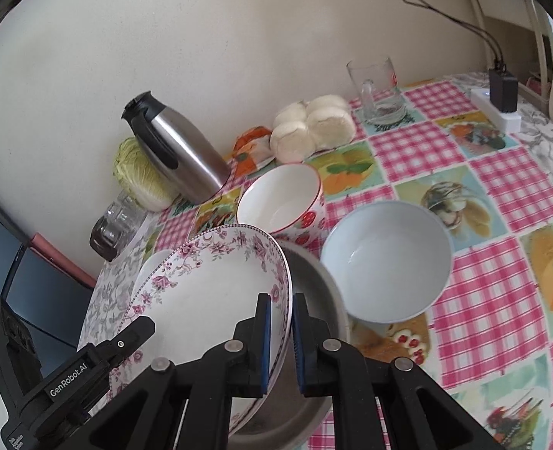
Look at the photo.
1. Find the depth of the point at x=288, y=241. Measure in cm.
23.0cm.
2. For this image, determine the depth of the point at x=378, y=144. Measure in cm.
33.1cm.
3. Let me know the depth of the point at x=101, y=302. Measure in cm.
51.5cm.
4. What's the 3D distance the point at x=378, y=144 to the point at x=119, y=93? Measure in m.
0.651m.
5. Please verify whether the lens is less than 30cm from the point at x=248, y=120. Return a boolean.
False
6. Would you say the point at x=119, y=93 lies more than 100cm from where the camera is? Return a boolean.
False
